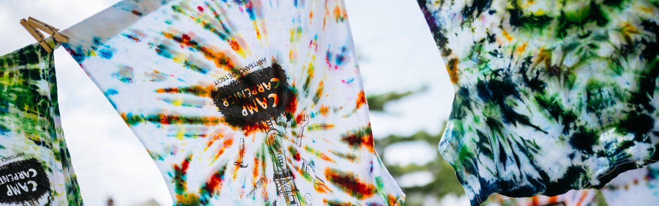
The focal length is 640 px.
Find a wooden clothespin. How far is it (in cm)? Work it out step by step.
Pixel: (45, 28)
Opposite edges: (20, 19), (68, 41)
Apparent size = sqrt((68 - 20)^2 + (41 - 19)^2) = 53 px
Physical size: about 7.5 cm
Depth = focal length * physical size / apparent size = 640 * 7.5 / 53 = 90.6 cm
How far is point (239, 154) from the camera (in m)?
0.908
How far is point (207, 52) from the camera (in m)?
0.908
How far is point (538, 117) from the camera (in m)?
0.771
